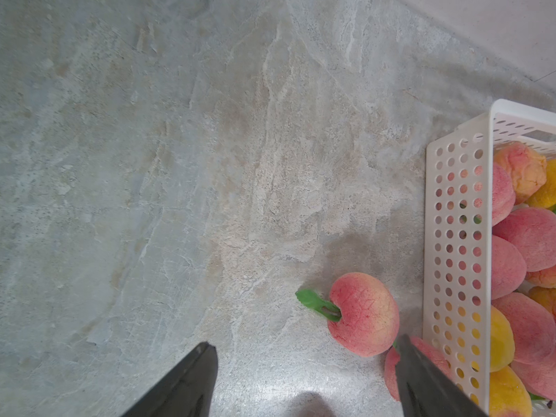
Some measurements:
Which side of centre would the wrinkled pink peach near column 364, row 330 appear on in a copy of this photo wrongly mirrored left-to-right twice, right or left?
Right
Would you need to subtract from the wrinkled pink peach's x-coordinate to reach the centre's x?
Yes
